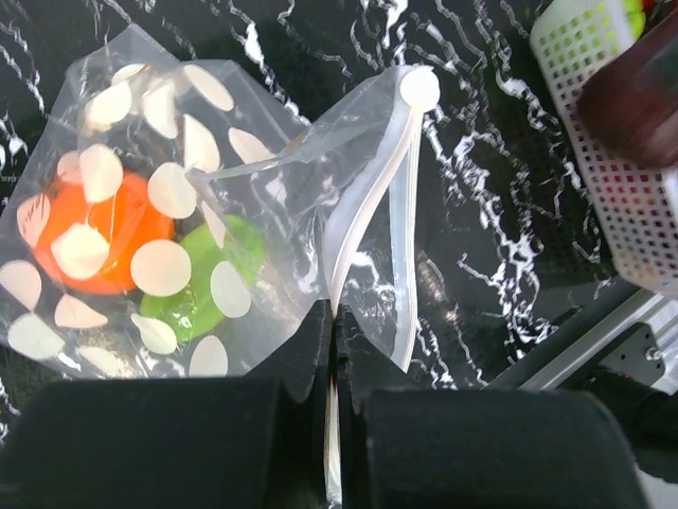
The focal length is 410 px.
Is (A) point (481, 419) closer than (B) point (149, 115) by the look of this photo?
Yes

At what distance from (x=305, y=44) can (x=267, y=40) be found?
0.030 metres

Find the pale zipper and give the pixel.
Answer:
(373,207)

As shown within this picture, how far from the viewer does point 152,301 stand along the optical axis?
238 mm

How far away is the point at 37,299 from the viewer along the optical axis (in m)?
0.238

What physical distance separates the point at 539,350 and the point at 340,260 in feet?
1.171

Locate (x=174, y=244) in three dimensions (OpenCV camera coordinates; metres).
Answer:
(-0.095, -0.008, 0.235)

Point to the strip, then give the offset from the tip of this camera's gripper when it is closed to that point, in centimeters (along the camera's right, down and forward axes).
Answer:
(346,246), offset (0.4, -2.3, -1.8)

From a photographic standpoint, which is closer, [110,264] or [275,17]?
[110,264]

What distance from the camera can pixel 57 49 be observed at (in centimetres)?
27.0

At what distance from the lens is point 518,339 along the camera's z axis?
1.319 feet

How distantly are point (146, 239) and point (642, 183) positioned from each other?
1.214 feet

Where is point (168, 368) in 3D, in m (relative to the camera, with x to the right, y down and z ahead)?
(-0.107, 0.069, 0.257)

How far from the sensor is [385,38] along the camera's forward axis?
0.340m

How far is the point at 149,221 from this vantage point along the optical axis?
232mm

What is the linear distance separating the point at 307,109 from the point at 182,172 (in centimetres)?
12.8

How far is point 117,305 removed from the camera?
242 millimetres

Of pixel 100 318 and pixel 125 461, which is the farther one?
pixel 100 318

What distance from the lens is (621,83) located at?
154 millimetres
